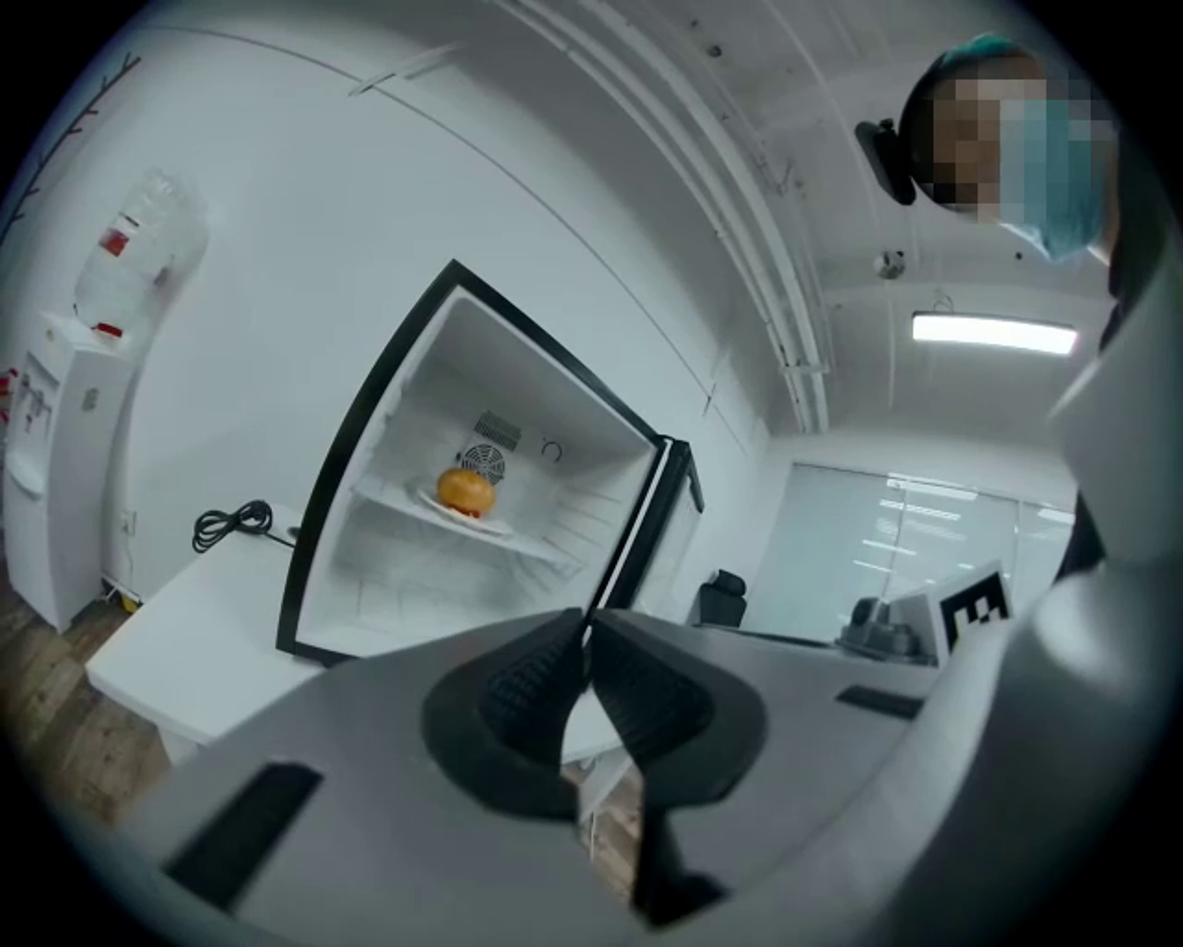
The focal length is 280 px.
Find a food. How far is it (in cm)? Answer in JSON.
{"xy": [466, 491], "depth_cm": 38.0}
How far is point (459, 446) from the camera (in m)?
0.47
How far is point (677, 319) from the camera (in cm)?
150.7
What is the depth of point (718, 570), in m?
2.35
